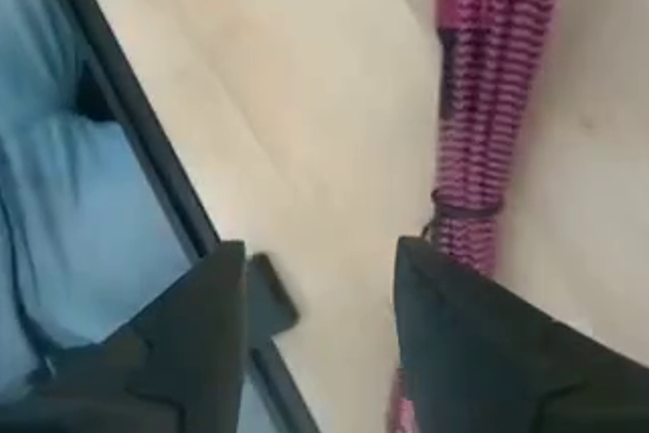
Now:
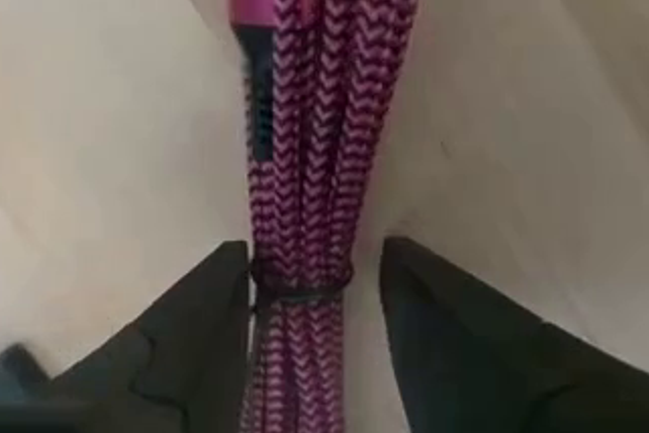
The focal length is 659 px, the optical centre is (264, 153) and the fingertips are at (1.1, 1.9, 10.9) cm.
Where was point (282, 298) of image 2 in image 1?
[450, 215]
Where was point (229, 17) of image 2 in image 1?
[437, 20]
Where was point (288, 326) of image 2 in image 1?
[453, 234]
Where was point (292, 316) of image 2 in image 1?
[457, 228]
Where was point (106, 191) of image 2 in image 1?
[341, 143]
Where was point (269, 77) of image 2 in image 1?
[453, 62]
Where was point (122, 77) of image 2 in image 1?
[360, 62]
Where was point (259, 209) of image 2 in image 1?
[443, 153]
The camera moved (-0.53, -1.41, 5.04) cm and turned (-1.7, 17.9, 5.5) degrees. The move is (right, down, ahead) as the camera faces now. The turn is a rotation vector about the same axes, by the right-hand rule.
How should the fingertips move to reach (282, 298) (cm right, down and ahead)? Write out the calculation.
Same point in image 1: (450, 215)
Lens distortion: small
With the camera's turn undone = (450, 215) rotated by (1.7, -17.9, -5.5) degrees = (243, 186)
Parallax in y = 186 - 298 = -112 px
Pixels from centre = 186 - 153 = 33 px
Depth = (focal length · move down - pixels from centre · move ahead) / parallax = (659 · (-1.41) - 33 · 5.04) / (-112) = (-929.19 - 166.32) / (-112) = -1095.51 / (-112) = 9.8 cm
Right of the camera = (x - centre x) · depth / focal length = (282 - 264) · 9.8 / 659 = 0.3 cm
Down from the camera = (y - centre y) · depth / focal length = (298 - 153) · 9.8 / 659 = 2.2 cm
Offset = (right, down, depth) - fingertips = (0.3, 2.2, 9.8) - (1.1, 1.9, 10.9) = (-0.8, 0.3, -1.1) cm
Between the fingers? yes
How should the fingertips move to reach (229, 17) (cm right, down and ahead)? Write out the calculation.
Same point in image 1: (437, 20)
Lens distortion: small, but there's too little parallax to triangulate reliably
Depth by eye ≈ 9.1 cm
Right of the camera = (x - centre x) · depth / focal length = (229 - 264) · 9.1 / 659 = -0.5 cm
Down from the camera = (y - centre y) · depth / focal length = (17 - 153) · 9.1 / 659 = -1.9 cm
Offset = (right, down, depth) - fingertips = (-0.5, -1.9, 9.1) - (1.1, 1.9, 10.9) = (-1.6, -3.8, -1.8) cm
Between the fingers? no
